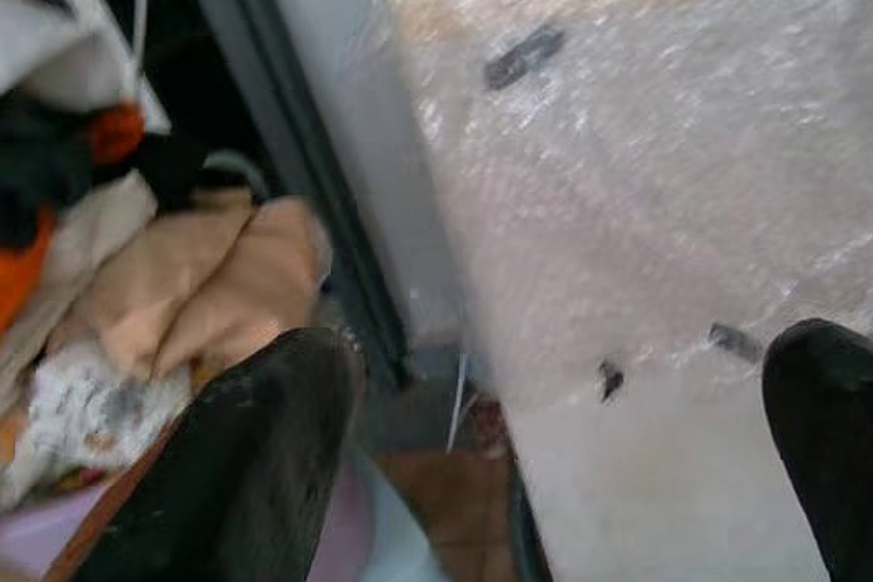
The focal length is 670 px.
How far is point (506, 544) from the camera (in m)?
0.93
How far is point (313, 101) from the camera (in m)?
0.89
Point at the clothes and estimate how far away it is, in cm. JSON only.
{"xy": [171, 296], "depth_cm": 44.5}
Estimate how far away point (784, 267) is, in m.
0.42
